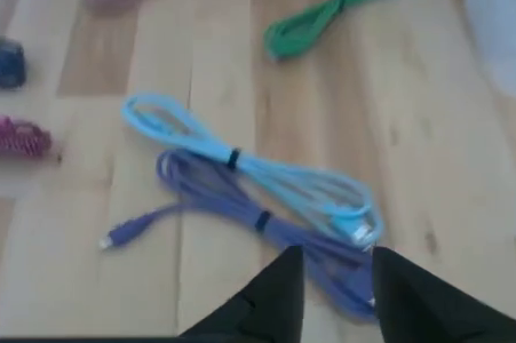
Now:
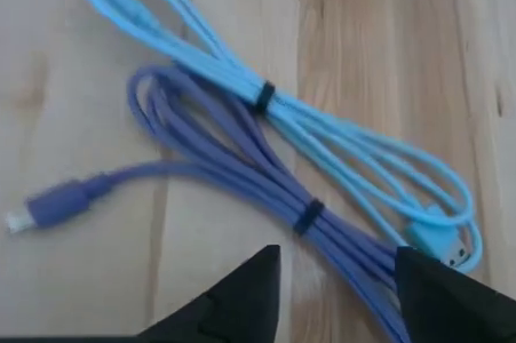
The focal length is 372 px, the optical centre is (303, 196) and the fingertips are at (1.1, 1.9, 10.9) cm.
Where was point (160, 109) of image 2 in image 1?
[175, 174]
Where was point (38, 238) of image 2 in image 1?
[115, 252]
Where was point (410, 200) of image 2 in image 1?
[330, 205]
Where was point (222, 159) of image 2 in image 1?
[214, 197]
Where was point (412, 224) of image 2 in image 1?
[333, 218]
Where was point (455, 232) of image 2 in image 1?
[363, 219]
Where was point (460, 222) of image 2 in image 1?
[364, 212]
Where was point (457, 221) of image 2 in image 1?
[361, 211]
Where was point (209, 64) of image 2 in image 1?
[201, 145]
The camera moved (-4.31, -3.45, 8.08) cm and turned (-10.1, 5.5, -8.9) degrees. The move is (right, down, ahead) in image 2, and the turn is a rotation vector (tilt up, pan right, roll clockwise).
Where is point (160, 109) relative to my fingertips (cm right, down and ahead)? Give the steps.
In image 1: (175, 174)
Lens distortion: small
Without the rotation = (175, 174) rotated by (10.1, -5.5, 8.9) degrees = (139, 81)
Disparity in y = 81 - 109 = -28 px
Pixels from centre = 81 - 196 = -115 px
Depth = (focal length × move down - pixels from centre × move ahead) / disparity = (372 × (-3.45) - (-115) × 8.08) / (-28) = (-1283.4 - (-929.2)) / (-28) = -354.2 / (-28) = 12.7 cm
Right of the camera = (x - centre x) × depth / focal length = (160 - 303) × 12.7 / 372 = -4.9 cm
Down from the camera = (y - centre y) × depth / focal length = (109 - 196) × 12.7 / 372 = -3.0 cm
From the fingertips = (right, down, depth) - fingertips = (-4.9, -3.0, 12.7) - (1.1, 1.9, 10.9) = (-6.0, -4.9, 1.8) cm
If I closed now, would that point be between the fingertips? no
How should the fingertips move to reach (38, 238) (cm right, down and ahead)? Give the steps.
In image 1: (115, 252)
Lens distortion: small
Without the rotation = (115, 252) rotated by (10.1, -5.5, 8.9) degrees = (67, 153)
Disparity in y = 153 - 238 = -85 px
Pixels from centre = 153 - 196 = -43 px
Depth = (focal length × move down - pixels from centre × move ahead) / disparity = (372 × (-3.45) - (-43) × 8.08) / (-85) = (-1283.4 - (-347.44)) / (-85) = -935.96 / (-85) = 11.0 cm
Right of the camera ≈ -8.0 cm
Down from the camera ≈ 1.3 cm
From the fingertips = (right, down, depth) - fingertips = (-8.0, 1.3, 11.0) - (1.1, 1.9, 10.9) = (-9.1, -0.6, 0.1) cm
If I closed now, would that point be between the fingertips? no
